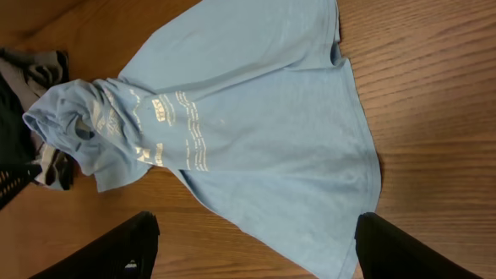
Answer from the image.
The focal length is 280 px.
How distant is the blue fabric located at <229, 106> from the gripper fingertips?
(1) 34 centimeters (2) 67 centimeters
1
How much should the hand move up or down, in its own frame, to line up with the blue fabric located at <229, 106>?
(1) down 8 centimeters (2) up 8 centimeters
1
